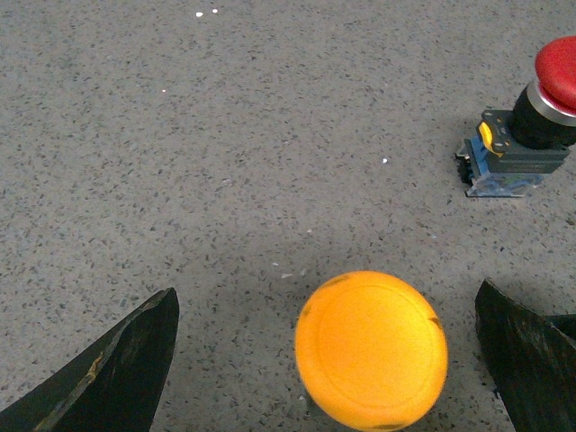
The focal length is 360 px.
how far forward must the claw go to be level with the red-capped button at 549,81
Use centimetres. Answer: 6.4 cm
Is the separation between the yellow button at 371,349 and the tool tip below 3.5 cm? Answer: Yes
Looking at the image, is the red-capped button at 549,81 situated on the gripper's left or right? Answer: Right
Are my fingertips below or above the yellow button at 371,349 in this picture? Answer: Above
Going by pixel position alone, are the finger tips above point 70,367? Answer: Yes
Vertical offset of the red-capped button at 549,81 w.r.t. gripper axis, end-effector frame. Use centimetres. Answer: Up 4.5 cm
